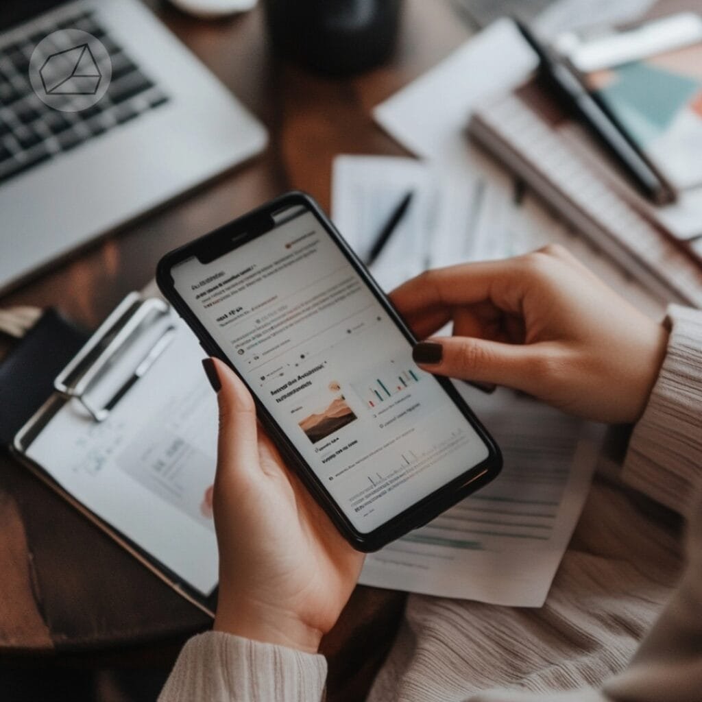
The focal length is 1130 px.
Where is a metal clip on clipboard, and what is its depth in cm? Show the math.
Location: (118, 353)
Opposite edges: (77, 398), (165, 302)
Span in pixels = sqrt((165 - 77)^2 + (398 - 302)^2) = 130 px
Actual span ≈ 6.9 cm
Distance = focal length * actual span / span in pixels = 1130 * 6.9 / 130 = 60.0 cm
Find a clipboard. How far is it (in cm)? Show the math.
Location: (135, 444)
Opposite edges: (107, 318), (202, 610)
Span in pixels = sqrt((202 - 107)^2 + (610 - 318)^2) = 307 px
Actual span ≈ 15.8 cm
Distance = focal length * actual span / span in pixels = 1130 * 15.8 / 307 = 58.2 cm
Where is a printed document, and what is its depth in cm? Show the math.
Location: (501, 513)
Opposite edges: (434, 593), (579, 420)
Span in pixels = sqrt((579 - 434)^2 + (593 - 420)^2) = 226 px
Actual span ≈ 11.6 cm
Distance = focal length * actual span / span in pixels = 1130 * 11.6 / 226 = 58.0 cm
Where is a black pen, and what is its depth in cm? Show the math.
Location: (601, 123)
Opposite edges: (515, 20), (668, 203)
Span in pixels = sqrt((668 - 515)^2 + (203 - 20)^2) = 239 px
Actual span ≈ 14.1 cm
Distance = focal length * actual span / span in pixels = 1130 * 14.1 / 239 = 66.7 cm
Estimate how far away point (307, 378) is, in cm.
55.8
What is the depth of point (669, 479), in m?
0.57
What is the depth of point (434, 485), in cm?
55.8
